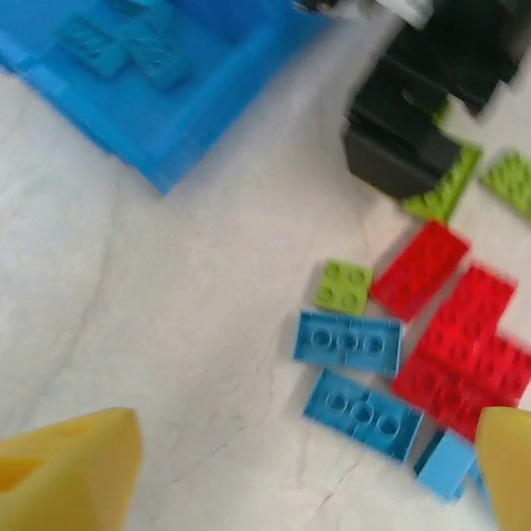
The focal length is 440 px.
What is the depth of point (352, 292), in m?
0.272
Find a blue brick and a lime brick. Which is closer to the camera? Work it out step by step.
Blue brick: at (376, 419), depth ~ 25.0 cm
Lime brick: at (345, 284), depth ~ 27.8 cm
Depths: 25.0 < 27.8
Answer: blue brick
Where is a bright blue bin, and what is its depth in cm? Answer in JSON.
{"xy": [235, 54], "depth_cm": 30.1}
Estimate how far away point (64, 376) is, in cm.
30.9
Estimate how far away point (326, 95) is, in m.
0.344
